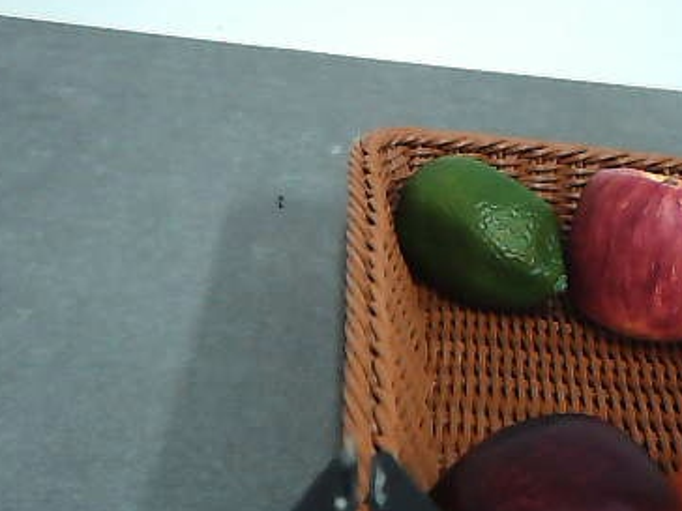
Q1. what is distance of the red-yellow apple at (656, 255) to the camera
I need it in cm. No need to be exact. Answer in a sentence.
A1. The red-yellow apple at (656, 255) appears at a camera distance of 33 cm.

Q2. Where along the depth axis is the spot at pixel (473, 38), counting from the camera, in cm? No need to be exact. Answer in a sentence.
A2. The spot at pixel (473, 38) sits 71 cm from the camera.

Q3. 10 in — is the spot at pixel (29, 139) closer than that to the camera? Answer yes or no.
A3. No

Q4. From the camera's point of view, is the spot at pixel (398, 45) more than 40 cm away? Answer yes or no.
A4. Yes

